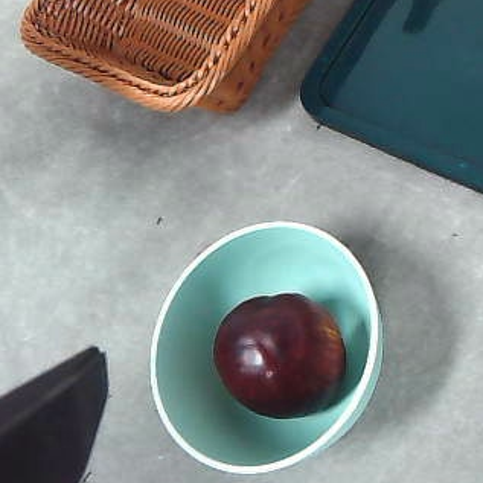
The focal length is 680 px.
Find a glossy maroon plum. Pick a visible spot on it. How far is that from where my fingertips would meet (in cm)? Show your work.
Where the fingertips would meet: at (346, 367), depth ≈ 12.3 cm
Glossy maroon plum: at (279, 352), depth ≈ 31.5 cm
Ahead = object depth - fingertip depth = 31.5 - 12.3 = 19.2 cm
Right of the fingertips ≈ -2.9 cm
Down from the fingertips ≈ 4.0 cm
Total distance = sqrt(ahead^2 + right^2 + down^2) = sqrt(19.2^2 + (-2.9)^2 + 4.0^2) = 19.8 cm
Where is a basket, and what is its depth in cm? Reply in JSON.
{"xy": [154, 9], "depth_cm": 52.8}
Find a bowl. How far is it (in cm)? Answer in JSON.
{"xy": [265, 258], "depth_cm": 36.1}
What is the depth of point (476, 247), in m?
0.366
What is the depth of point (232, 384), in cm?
32.3
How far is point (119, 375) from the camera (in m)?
0.414
